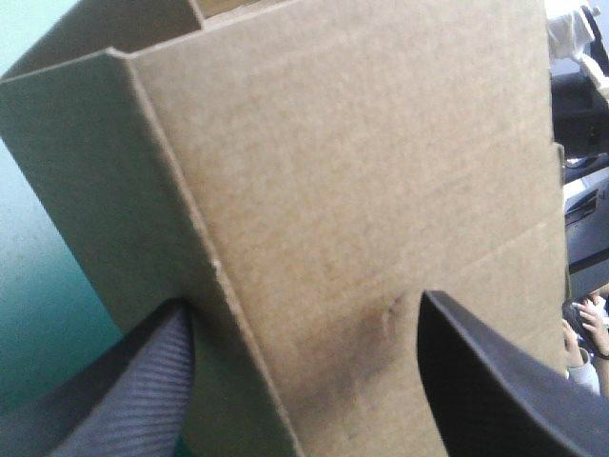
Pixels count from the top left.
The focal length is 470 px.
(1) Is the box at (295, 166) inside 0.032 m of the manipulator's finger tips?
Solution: no
